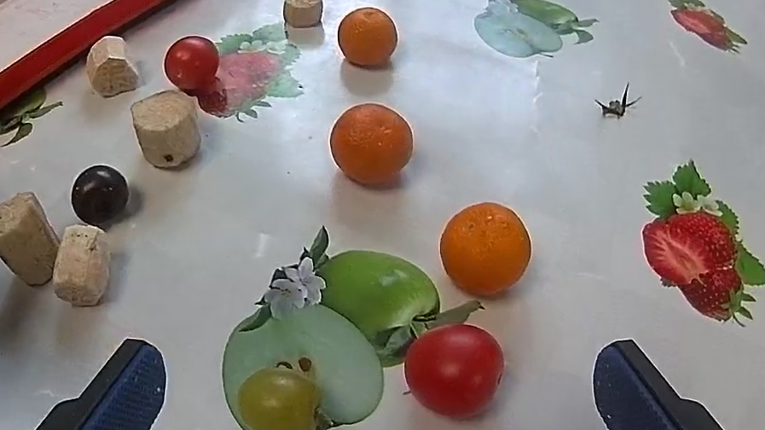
Teleop here, how wide is the red tomato at (452, 366) so I can set the jaws, in centimetres? Reply in plain English.
Looks like 3.2 cm.
Identify whichever of the green tomato at (277, 401) and the tan block at (21, 235) lies farther from the camera. Reply in plain English.
My answer is the tan block.
